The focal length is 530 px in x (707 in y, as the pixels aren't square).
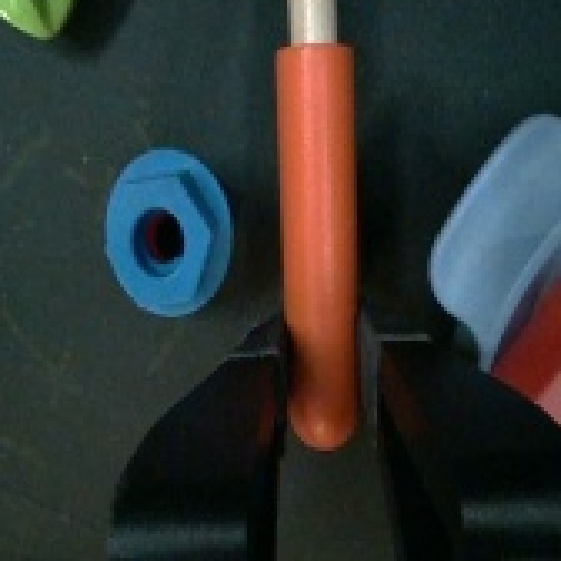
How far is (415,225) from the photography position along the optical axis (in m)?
0.151

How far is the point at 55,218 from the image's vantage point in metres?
0.158

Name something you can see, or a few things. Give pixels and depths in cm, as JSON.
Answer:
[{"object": "screwdriver", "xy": [312, 161], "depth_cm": 12.1}]

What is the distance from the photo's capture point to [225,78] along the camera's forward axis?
14.8 cm

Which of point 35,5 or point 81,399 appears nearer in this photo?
point 35,5

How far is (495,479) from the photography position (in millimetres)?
73

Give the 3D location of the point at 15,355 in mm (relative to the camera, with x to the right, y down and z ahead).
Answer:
(-83, 17, 165)

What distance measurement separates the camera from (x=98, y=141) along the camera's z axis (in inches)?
6.04

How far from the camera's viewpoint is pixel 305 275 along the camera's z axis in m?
0.125

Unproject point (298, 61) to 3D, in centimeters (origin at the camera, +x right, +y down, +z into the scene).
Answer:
(0.4, -3.7, 11.8)

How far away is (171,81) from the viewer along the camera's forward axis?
14.9 cm

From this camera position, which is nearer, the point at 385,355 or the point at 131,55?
the point at 385,355

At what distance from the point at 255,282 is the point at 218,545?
8.9 centimetres

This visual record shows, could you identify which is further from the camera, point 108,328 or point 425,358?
point 108,328

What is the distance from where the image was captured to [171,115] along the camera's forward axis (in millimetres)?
151

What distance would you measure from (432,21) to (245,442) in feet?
0.344

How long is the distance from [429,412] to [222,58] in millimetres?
96

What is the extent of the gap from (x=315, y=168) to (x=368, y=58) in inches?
1.58
